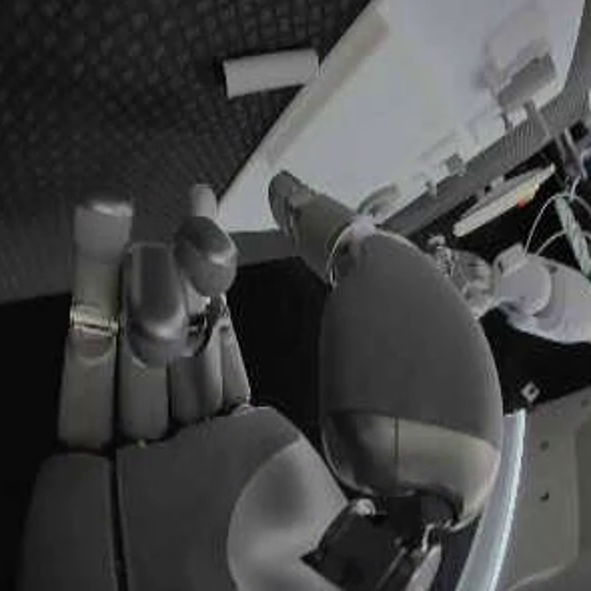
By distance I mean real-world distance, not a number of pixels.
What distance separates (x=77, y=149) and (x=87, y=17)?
0.225ft

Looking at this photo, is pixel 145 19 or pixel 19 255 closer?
pixel 145 19

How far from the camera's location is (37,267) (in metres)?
0.174

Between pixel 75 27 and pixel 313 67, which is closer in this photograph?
pixel 75 27

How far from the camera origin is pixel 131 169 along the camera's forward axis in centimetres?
14.2

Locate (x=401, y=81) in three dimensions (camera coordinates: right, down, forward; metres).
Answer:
(0.081, -0.119, 0.162)

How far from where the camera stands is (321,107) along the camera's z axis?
13.9 cm

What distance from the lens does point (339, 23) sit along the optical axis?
0.110m

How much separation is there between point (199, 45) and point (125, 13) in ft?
0.120

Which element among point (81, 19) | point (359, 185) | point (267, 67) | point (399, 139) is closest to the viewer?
point (81, 19)

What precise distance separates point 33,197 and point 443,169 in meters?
0.468

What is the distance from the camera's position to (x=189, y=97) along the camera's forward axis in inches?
4.62

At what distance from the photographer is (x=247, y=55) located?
11.0cm

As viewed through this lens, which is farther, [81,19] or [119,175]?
[119,175]

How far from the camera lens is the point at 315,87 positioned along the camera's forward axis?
0.446 ft

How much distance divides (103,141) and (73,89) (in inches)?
1.38

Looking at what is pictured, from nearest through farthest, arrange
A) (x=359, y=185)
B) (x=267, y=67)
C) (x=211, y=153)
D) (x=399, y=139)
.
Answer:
1. (x=267, y=67)
2. (x=211, y=153)
3. (x=399, y=139)
4. (x=359, y=185)

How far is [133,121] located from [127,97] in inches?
0.58

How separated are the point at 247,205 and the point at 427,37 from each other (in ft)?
0.609

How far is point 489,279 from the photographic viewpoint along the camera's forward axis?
0.435 m

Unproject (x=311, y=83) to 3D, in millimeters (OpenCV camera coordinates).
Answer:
(12, -98, 136)

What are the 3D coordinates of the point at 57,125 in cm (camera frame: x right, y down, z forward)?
(-11.8, -6.6, 8.7)

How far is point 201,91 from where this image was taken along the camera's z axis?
0.385ft
